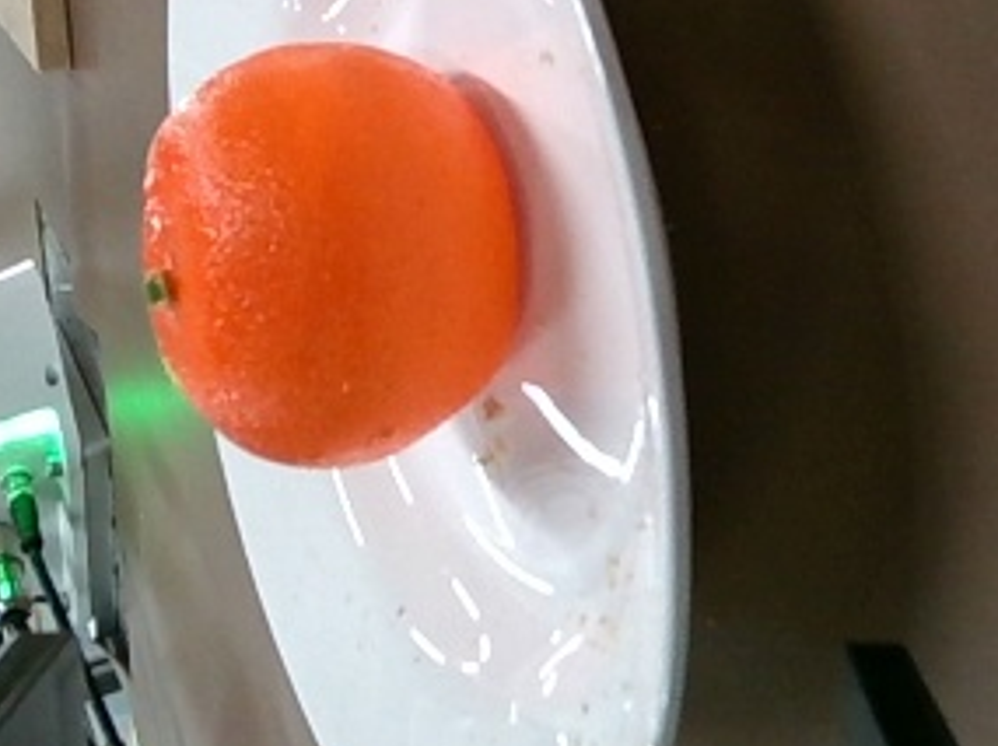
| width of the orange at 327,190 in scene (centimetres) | 6 |
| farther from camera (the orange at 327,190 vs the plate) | plate |
